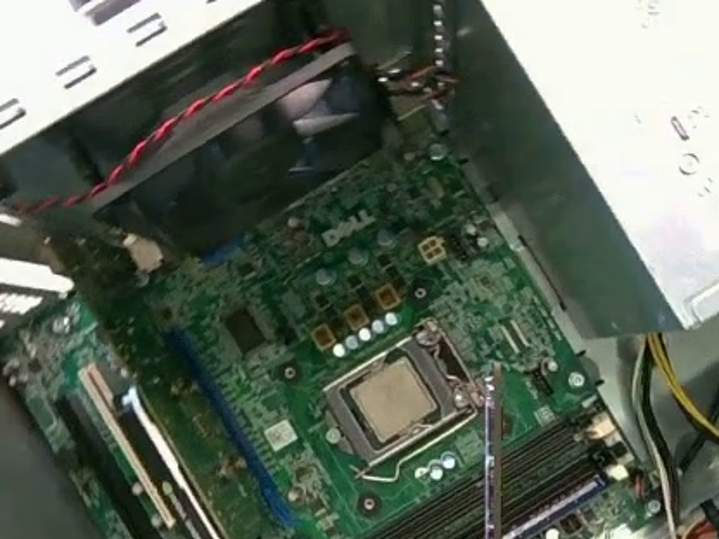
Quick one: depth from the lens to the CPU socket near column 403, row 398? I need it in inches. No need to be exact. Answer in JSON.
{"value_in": 13}

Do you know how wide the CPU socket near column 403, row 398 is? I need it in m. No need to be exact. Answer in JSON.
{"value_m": 0.05}

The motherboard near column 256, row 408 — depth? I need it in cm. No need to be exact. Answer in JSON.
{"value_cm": 34}

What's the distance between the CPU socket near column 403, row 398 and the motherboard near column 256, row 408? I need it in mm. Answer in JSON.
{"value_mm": 73}

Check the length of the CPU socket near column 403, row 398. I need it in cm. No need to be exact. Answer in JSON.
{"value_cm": 7}

